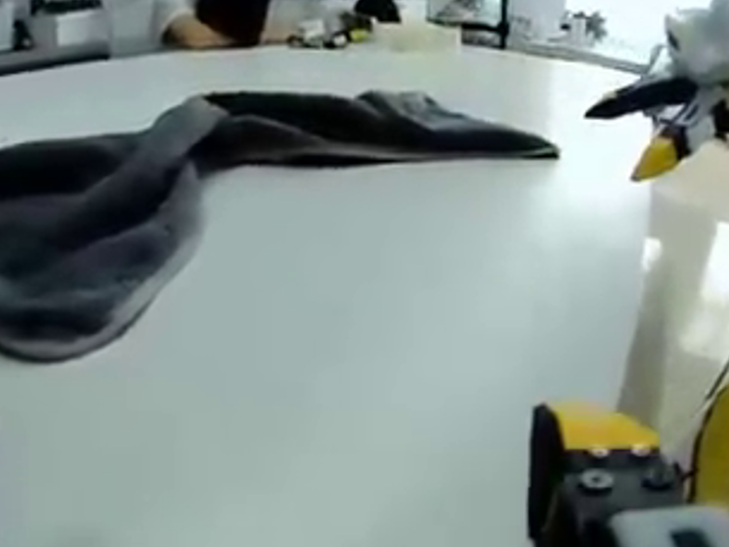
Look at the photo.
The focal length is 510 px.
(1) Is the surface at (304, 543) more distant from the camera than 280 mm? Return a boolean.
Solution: false
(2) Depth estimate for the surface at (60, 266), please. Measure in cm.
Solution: 24.0 cm
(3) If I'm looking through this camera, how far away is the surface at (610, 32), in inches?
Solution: 161.5 in
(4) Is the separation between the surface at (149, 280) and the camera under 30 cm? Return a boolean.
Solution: true
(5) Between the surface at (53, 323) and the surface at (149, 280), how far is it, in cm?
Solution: 6.0 cm
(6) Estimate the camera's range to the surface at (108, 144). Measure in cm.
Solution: 34.8 cm
